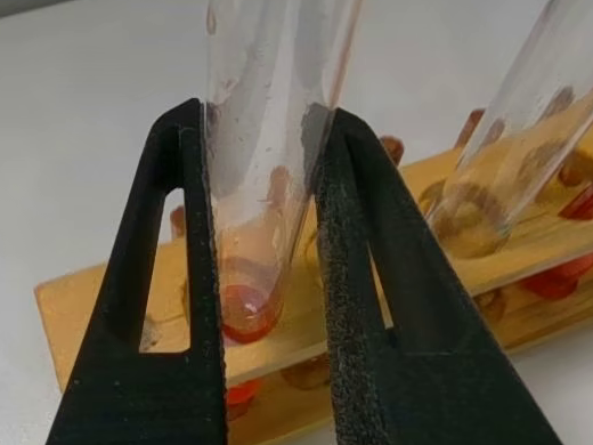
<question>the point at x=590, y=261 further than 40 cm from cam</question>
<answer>no</answer>
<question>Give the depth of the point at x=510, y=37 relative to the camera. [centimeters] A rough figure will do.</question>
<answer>34 cm</answer>
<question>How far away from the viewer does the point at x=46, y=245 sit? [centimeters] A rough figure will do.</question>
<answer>27 cm</answer>
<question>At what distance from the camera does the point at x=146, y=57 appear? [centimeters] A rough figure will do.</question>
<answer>32 cm</answer>
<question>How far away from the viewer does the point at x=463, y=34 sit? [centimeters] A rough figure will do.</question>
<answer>34 cm</answer>
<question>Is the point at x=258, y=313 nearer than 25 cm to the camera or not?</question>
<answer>yes</answer>
